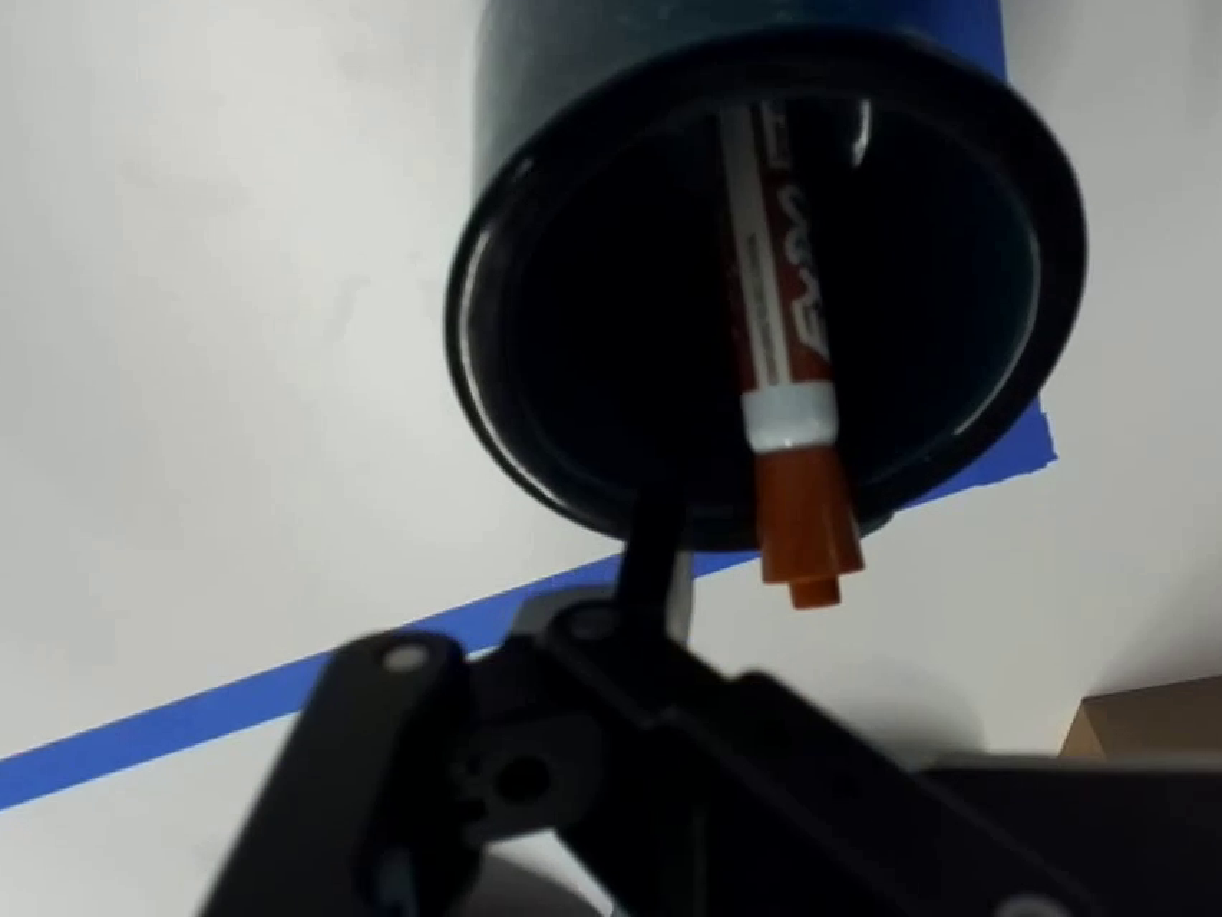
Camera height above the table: 22.4 centimeters.
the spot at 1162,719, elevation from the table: 1.6 centimeters.
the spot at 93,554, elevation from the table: 0.0 centimeters.
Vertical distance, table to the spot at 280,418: 0.0 centimeters.
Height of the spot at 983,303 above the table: 8.3 centimeters.
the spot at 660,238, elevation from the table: 3.6 centimeters.
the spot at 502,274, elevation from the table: 9.5 centimeters.
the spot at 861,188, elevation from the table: 3.3 centimeters.
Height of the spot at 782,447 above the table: 9.4 centimeters.
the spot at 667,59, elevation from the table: 9.1 centimeters.
